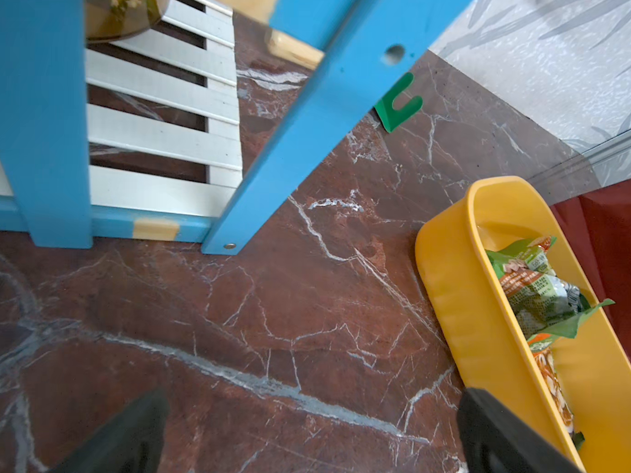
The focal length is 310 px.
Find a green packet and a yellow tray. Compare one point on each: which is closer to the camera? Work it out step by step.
Green packet: pixel (552, 308), depth ≈ 25.6 cm
Yellow tray: pixel (503, 213), depth ≈ 31.8 cm
Comparison: 25.6 < 31.8
Closer to the camera: green packet
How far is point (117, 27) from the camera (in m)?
0.169
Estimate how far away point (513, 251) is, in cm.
29.1
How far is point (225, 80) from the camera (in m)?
0.203
